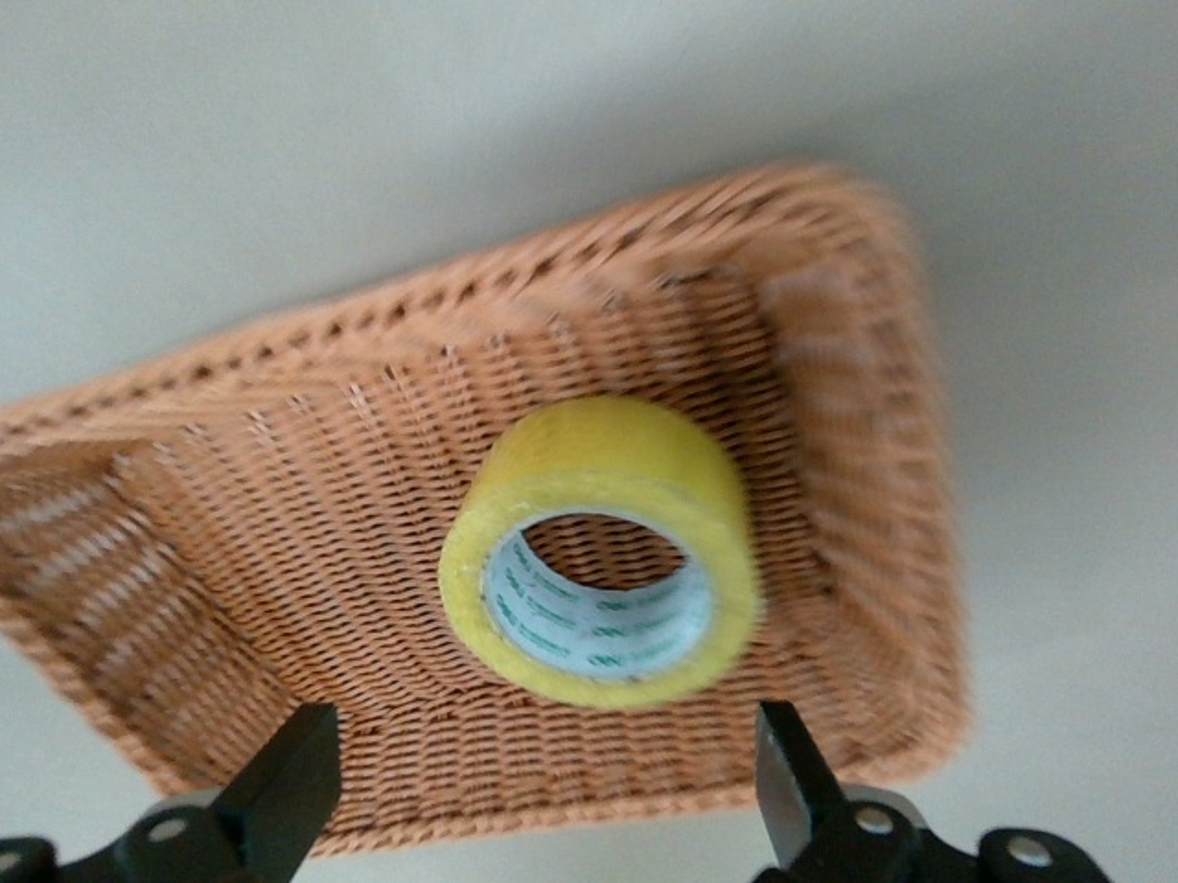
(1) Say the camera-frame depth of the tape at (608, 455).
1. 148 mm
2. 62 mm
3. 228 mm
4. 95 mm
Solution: 3. 228 mm
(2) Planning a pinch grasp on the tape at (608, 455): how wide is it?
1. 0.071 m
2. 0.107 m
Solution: 2. 0.107 m
